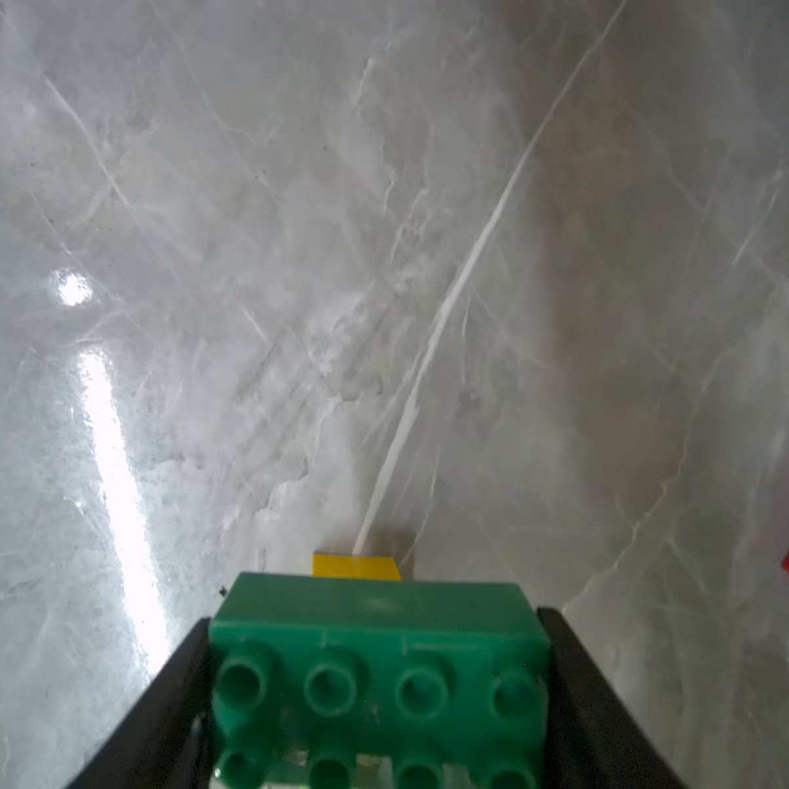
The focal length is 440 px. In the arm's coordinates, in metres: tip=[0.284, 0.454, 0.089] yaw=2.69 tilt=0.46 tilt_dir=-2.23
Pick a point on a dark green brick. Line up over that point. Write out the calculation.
Dark green brick: pixel (375, 657)
Going straight down, the gripper lands at: (351, 645)
Gap right in the image ≈ 0.001 m
Gap up in the image ≈ 0.013 m (measured in the arm's xy plane; from this camera angle, the point appears below the landing spot)
Image right, in the arm's axes = (cos(yaw), sin(yaw)) = (cos(2.69), sin(2.69)) = (-0.900, 0.436)
Image up, in the arm's axes = (-sin(yaw), cos(yaw)) = (-0.436, -0.900)
Move = gap right × image right + gap up × image up = 0.001 × (-0.900, 0.436) + 0.013 × (-0.436, -0.900) = (-0.007, -0.011) m
New position = tip + move = (0.284, 0.454) + (-0.007, -0.011) = (0.277, 0.443) m
Length of the move = √((-0.007)² + (-0.011)²) = 0.013 m
Lined up before the move (within 0.02 m)? 0.013 < 0.02, so yes
